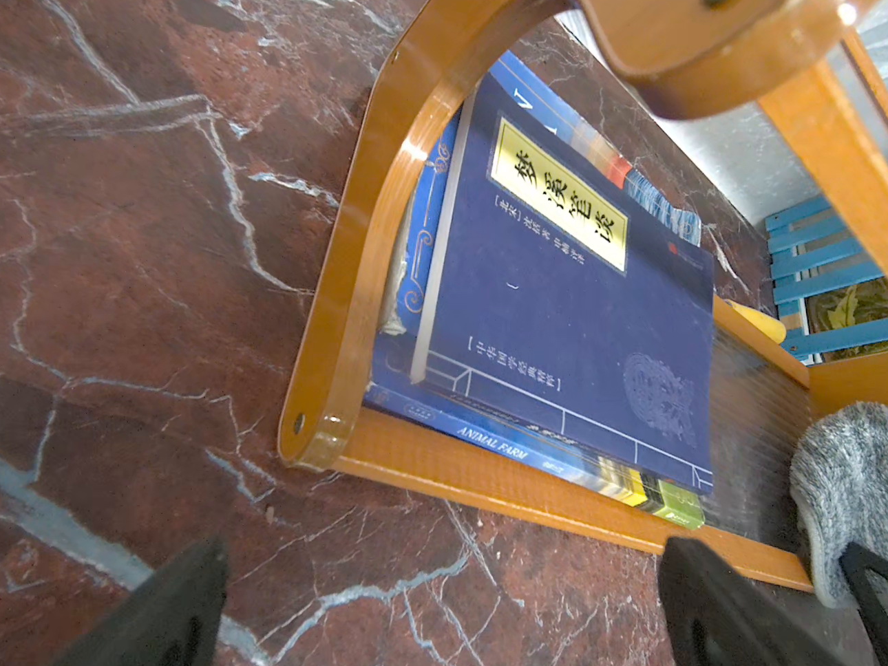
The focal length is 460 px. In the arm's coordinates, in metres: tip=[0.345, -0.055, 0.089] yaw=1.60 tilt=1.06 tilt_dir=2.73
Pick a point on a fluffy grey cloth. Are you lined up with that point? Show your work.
Fluffy grey cloth: at (860, 457)
Where the gripper would land if it went straight down: (297, 554)
Gap right in the image ~ 0.397 m
Gap up in the image ~ 0.053 m
Image right, in the arm's axes = (cos(yaw), sin(yaw)) = (cos(1.60), sin(1.60)) = (-0.029, 1.000)
Image up, in the arm's axes = (-sin(yaw), cos(yaw)) = (-1.000, -0.029)
Move = gap right * image right + gap up * image up = 0.397 * (-0.029, 1.000) + 0.053 * (-1.000, -0.029) = (-0.065, 0.395) m
Goal = tip + move = (0.345, -0.055) + (-0.065, 0.395) = (0.280, 0.340) m
Length of the move = sqrt((-0.065)**2 + 0.395**2) = 0.400 m
Lined up (within 0.02 m)? 0.400 >= 0.02, so no
